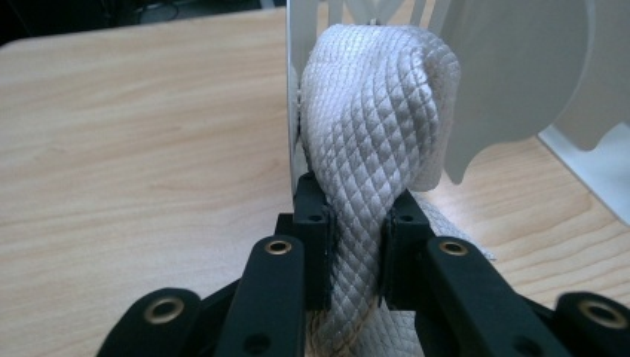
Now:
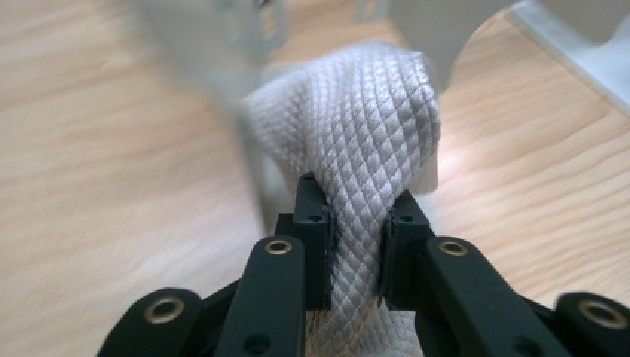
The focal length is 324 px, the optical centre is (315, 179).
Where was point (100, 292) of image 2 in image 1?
hidden
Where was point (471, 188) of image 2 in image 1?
hidden
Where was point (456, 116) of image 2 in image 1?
[463, 199]
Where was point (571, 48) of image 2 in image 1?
[563, 147]
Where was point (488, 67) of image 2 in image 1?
[492, 158]
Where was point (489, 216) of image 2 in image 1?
hidden
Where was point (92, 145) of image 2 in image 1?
[170, 197]
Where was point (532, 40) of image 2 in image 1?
[532, 137]
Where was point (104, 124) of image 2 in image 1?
[180, 180]
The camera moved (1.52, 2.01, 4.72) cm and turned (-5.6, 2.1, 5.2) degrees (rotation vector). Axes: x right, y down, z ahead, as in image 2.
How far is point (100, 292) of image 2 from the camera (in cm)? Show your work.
In image 1: hidden, so can't triangulate
Depth ≈ 14.8 cm
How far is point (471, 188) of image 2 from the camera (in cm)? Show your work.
In image 1: hidden, so can't triangulate
Depth ≈ 17.5 cm
